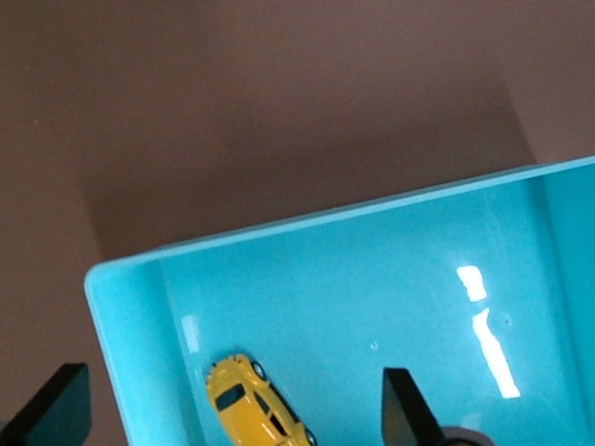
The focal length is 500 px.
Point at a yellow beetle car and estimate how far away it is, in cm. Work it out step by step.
Location: (265, 429)
Opposite edges: (230, 439), (282, 399)
Span in pixels = sqrt((282 - 230)^2 + (439 - 399)^2) = 66 px
Actual span ≈ 4.9 cm
Depth = focal length * actual span / span in pixels = 500 * 4.9 / 66 = 37.1 cm
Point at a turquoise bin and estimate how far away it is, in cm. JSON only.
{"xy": [509, 285], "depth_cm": 37.2}
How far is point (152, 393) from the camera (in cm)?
34.6
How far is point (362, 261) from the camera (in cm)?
38.4
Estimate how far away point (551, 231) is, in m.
0.36
